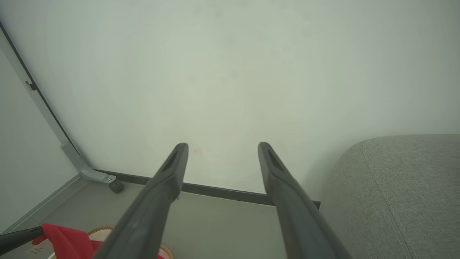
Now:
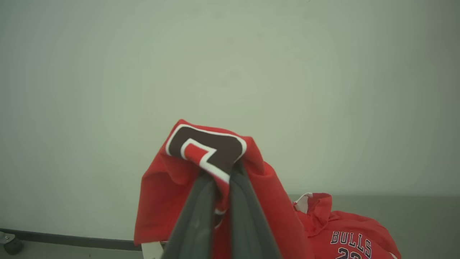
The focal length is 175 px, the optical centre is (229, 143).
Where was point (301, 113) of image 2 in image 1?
out of view
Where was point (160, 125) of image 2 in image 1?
[241, 37]
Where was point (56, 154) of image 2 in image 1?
[134, 101]
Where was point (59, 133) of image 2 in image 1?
[131, 75]
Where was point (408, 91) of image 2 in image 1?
out of view
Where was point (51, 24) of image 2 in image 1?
out of view
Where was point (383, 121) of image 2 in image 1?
out of view
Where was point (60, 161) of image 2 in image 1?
[139, 109]
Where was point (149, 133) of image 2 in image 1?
[226, 53]
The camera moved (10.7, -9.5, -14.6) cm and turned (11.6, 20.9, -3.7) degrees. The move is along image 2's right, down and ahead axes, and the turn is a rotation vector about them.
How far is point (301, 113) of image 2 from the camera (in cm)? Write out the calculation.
Same point in image 1: out of view, so can't triangulate
Depth by eye ≈ 51.0 cm
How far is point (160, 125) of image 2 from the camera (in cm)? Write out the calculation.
Same point in image 1: (241, 37)
Lens distortion: small
With the camera's turn undone = (241, 37) rotated by (-11.6, -20.9, 3.7) degrees = (183, 77)
Disparity in y = 77 - 125 = -48 px
Pixels from centre = 77 - 143 = -66 px
Depth = (focal length * move down - pixels from centre * move ahead) / disparity = (175 * (-9.5) - (-66) * (-14.6)) / (-48) = (-1662.5 - 963.6) / (-48) = -2626.1 / (-48) = 54.7 cm
